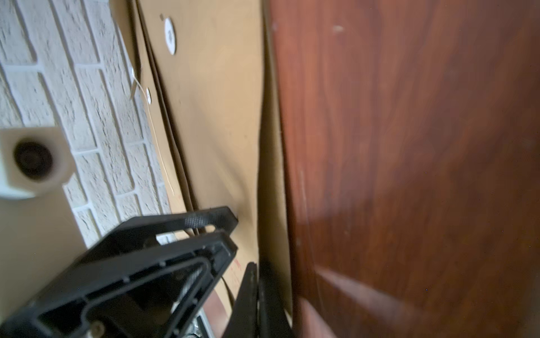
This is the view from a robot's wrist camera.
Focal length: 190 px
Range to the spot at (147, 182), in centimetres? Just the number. 48.7
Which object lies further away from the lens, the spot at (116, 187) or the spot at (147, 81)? spot at (116, 187)
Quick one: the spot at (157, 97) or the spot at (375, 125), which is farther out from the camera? spot at (157, 97)
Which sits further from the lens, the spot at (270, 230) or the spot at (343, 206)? spot at (270, 230)
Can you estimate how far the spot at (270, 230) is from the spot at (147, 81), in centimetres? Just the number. 27.2
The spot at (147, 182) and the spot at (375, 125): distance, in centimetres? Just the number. 54.7
